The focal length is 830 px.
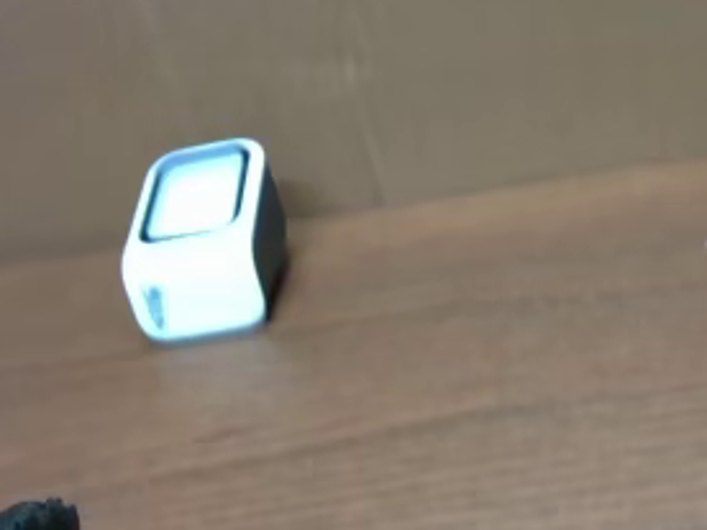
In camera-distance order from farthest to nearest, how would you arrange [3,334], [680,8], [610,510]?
[3,334], [680,8], [610,510]

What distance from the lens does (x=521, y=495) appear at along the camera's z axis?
0.374 meters

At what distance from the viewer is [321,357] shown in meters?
0.519

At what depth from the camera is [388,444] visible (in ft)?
1.413

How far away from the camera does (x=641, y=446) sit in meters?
0.375

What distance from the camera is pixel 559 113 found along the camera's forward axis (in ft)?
2.004

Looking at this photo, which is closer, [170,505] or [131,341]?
[170,505]

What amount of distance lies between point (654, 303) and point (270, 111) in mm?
343

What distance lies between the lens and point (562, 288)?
0.507 m

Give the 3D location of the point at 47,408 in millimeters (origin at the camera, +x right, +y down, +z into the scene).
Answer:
(-190, 90, 556)

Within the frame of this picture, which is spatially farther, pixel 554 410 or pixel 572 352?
pixel 572 352

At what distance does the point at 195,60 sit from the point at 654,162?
361mm

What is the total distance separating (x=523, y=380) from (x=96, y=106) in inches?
17.23

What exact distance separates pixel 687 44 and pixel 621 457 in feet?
1.078

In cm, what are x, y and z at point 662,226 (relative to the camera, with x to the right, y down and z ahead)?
(20.6, -2.5, 53.3)

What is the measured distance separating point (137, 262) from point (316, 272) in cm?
12.4

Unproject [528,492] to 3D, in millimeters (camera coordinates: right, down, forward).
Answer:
(81, 104, 374)

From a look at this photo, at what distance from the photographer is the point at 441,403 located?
0.446 metres

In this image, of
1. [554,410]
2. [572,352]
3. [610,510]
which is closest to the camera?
[610,510]

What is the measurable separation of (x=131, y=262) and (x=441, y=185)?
24.4 centimetres

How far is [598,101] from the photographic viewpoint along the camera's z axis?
59.8 cm

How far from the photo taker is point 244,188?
57.7cm

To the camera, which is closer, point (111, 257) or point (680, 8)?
point (680, 8)
